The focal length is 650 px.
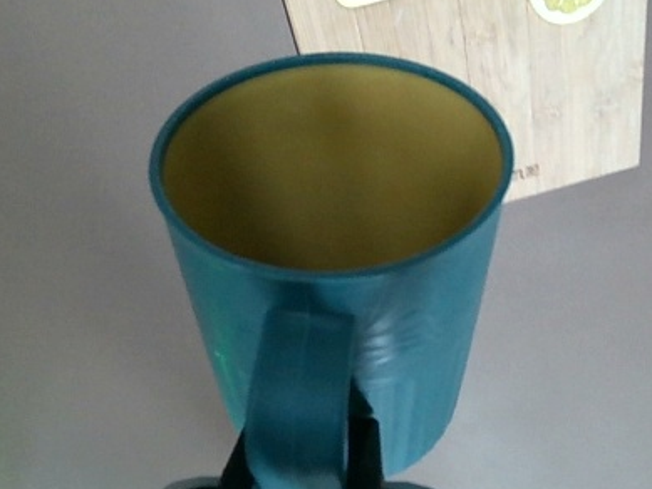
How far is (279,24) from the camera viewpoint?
0.426 m

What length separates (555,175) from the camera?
508mm

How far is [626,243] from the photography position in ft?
1.905

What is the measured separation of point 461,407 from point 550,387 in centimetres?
9.9

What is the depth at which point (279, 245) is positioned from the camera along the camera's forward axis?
214 millimetres

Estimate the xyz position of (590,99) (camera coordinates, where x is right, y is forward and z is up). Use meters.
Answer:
(0.196, 0.470, 0.107)

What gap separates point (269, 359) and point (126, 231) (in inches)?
16.06

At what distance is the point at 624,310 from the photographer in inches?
24.96

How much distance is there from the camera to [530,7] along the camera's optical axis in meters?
0.422

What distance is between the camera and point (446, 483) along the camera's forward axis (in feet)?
2.539

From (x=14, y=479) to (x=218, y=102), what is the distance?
24.81 inches

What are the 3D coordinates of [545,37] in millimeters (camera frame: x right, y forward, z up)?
(151, 436, 142)

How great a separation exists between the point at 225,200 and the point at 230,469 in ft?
0.271

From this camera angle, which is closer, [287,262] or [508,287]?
[287,262]

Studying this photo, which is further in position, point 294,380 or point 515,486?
point 515,486

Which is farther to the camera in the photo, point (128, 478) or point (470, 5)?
point (128, 478)

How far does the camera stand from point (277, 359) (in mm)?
127
